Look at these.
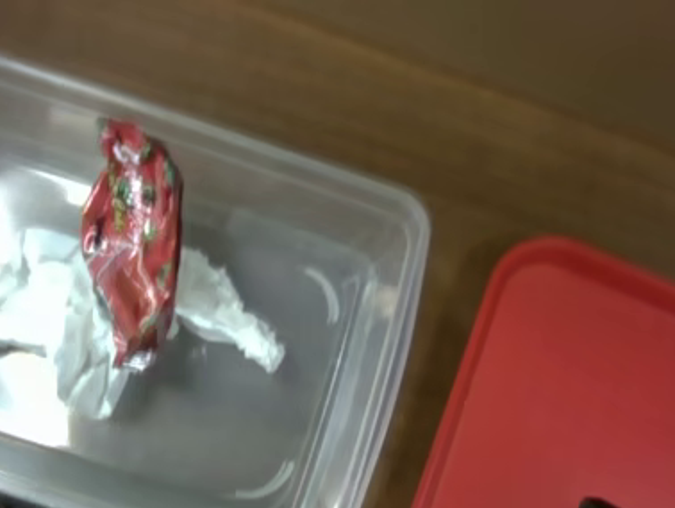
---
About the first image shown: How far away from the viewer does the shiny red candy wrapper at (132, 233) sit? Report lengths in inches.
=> 12.1
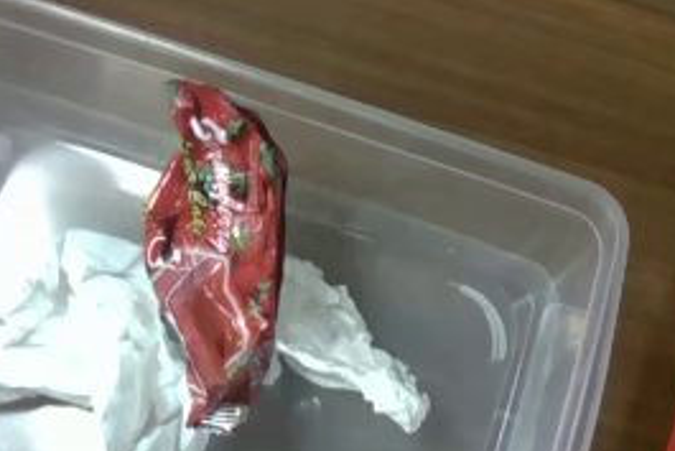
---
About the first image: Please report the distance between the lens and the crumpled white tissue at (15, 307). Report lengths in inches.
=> 12.9
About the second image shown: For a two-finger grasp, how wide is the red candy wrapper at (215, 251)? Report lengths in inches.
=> 2.1
